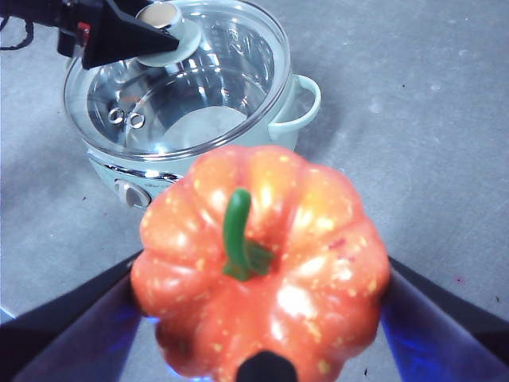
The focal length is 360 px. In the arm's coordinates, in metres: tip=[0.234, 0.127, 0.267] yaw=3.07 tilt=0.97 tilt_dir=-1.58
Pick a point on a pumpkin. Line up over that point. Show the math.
Pumpkin: pixel (263, 270)
Spot straight below the gripper: (260, 259)
Error right in the image ≈ 0.003 m
Error up in the image ≈ -0.020 m
Image right, in the arm's axes = (cos(yaw), sin(yaw)) = (cos(3.07), sin(3.07)) = (-0.997, 0.072)
Image up, in the arm's axes = (-sin(yaw), cos(yaw)) = (-0.072, -0.997)
Move = error right * image right + error up * image up = 0.003 * (-0.997, 0.072) + (-0.020) * (-0.072, -0.997) = (-0.002, 0.020) m
Goal = tip + move = (0.234, 0.127) + (-0.002, 0.020) = (0.232, 0.147) m
Distance to move = sqrt((-0.002)^2 + 0.020^2) = 0.02010 m
Lined up already (within 0.02 m)? 0.02010 >= 0.02, so no
